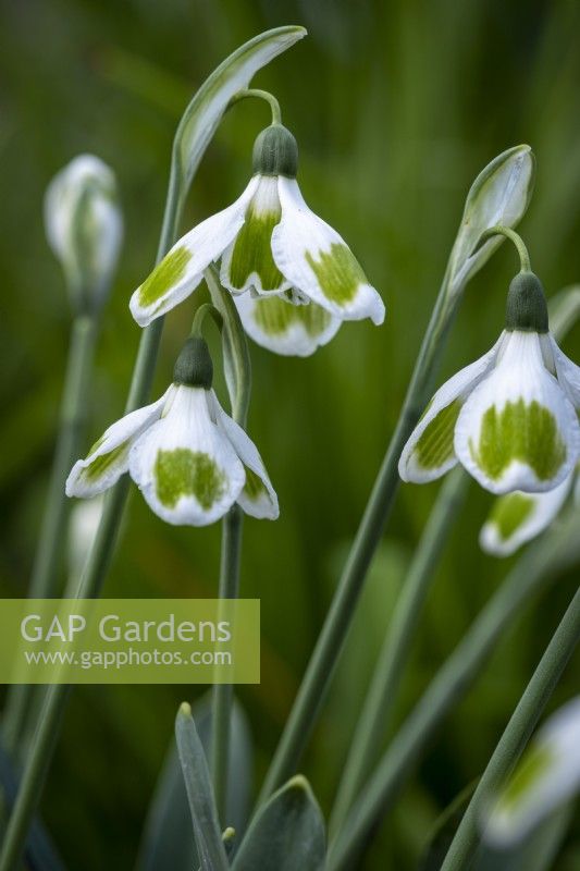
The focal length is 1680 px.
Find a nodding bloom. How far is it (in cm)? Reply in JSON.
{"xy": [264, 248], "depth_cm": 21.6}
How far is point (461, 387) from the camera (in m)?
0.21
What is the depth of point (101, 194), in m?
0.29
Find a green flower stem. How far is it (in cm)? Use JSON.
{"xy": [232, 519], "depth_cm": 23.2}
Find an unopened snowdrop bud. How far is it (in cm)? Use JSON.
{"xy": [85, 229], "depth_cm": 29.6}
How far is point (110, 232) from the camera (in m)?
0.30
